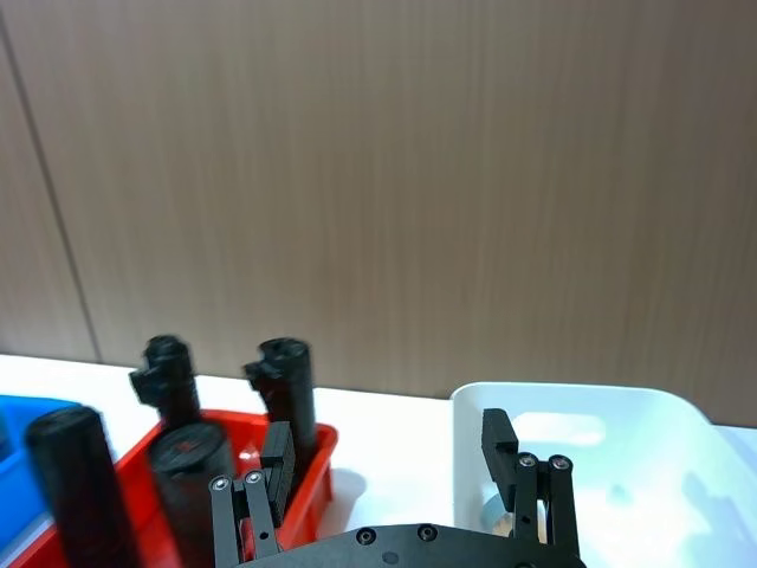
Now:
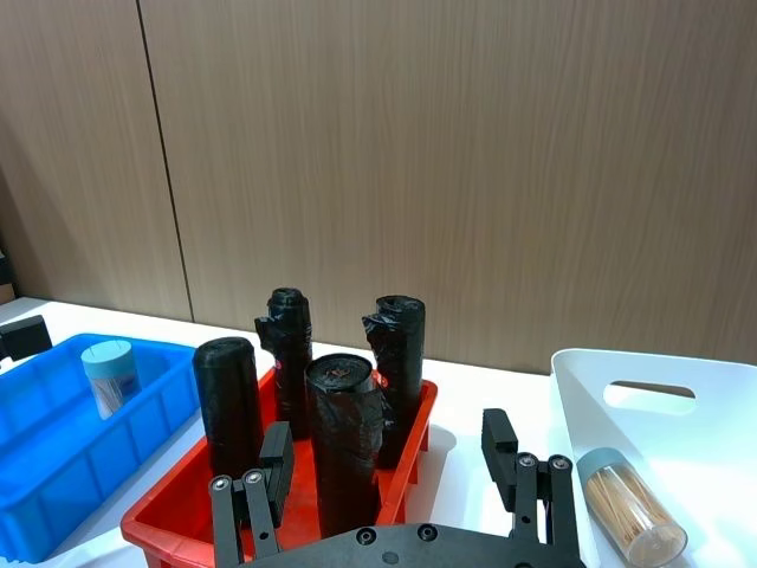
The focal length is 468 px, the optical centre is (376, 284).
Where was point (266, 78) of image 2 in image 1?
[151, 103]
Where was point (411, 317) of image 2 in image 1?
[293, 364]
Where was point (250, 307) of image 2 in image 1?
hidden
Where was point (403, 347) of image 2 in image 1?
[290, 395]
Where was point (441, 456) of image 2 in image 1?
[347, 505]
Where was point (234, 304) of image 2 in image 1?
[142, 344]
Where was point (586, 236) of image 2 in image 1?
[495, 256]
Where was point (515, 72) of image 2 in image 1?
[407, 90]
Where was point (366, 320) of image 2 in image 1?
[248, 368]
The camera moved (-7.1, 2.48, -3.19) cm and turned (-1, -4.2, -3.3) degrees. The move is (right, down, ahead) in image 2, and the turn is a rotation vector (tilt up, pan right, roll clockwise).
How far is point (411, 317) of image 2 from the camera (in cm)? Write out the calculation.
Match in image 1: (293, 364)
Lens distortion: small
Corrected for the turn = (293, 364) rotated by (1, 4.2, 3.3) degrees = (324, 351)
Shift in x = 324 − 411 = -87 px
Pixels from centre = 324 − 376 = -52 px
Depth = (focal length × move right − pixels from centre × move ahead) ÷ shift = (468 × (-7.1) − (-52) × (-3.19)) ÷ (-87) = (-3322.8 − 165.88) ÷ (-87) = -3488.68 ÷ (-87) = 40.1 cm
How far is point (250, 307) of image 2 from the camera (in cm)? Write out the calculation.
Match in image 1: hidden, so can't triangulate
Depth by eye ≈ 72.2 cm
